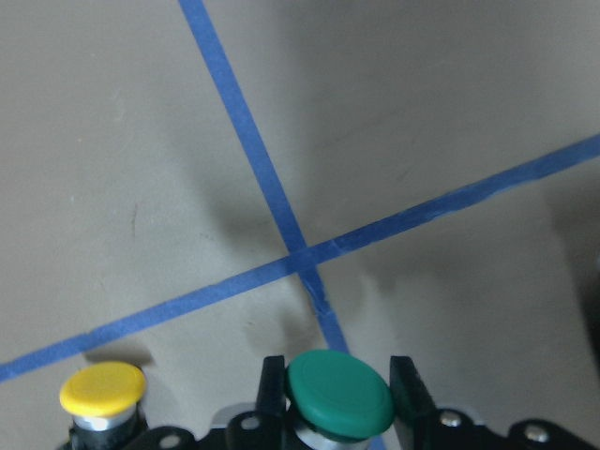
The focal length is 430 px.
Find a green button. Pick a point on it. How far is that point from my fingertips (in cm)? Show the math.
Where the fingertips would meet: at (336, 382), depth ≈ 16.0 cm
Green button: at (334, 389), depth ≈ 14.1 cm
Forward = object depth - fingertip depth = 14.1 - 16.0 = -1.9 cm
Right of the fingertips ≈ -0.2 cm
Down from the fingertips ≈ -0.5 cm
Total distance = √(forward² + right² + down²) = √((-1.9)² + (-0.2)² + (-0.5)²) = 2.0 cm
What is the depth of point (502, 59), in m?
0.207
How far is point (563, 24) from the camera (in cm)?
20.4
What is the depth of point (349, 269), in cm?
22.5
